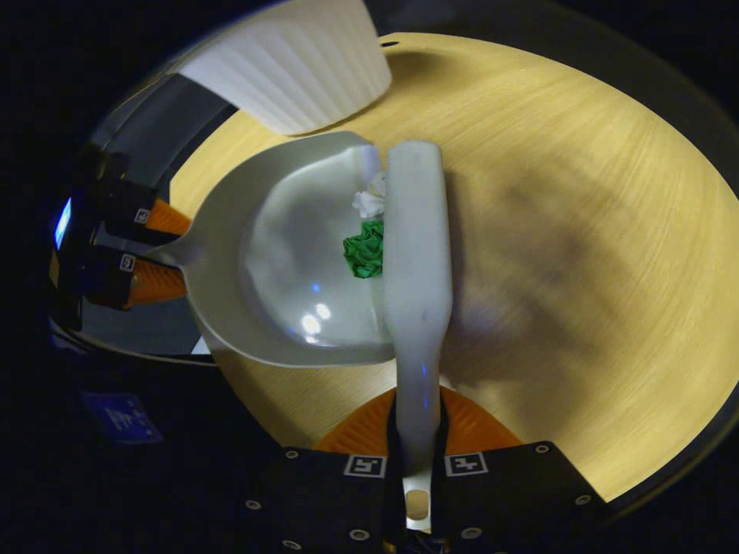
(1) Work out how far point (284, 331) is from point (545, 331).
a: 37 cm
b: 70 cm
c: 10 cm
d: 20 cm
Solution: d: 20 cm
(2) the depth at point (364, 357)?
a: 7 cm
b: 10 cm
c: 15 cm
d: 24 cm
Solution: c: 15 cm
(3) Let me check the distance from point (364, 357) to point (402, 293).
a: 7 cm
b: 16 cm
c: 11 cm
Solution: a: 7 cm
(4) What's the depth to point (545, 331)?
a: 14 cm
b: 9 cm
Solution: a: 14 cm
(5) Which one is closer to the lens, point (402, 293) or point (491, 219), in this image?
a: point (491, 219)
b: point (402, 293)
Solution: b: point (402, 293)
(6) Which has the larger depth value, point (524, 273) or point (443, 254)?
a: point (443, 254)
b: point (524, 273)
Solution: b: point (524, 273)
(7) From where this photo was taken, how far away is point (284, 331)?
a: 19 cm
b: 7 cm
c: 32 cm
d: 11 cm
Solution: a: 19 cm
